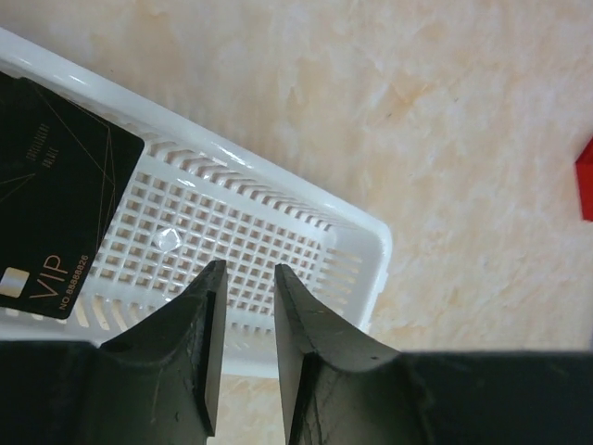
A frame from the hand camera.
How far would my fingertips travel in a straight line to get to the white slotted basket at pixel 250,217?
Around 9.5 cm to the white slotted basket at pixel 250,217.

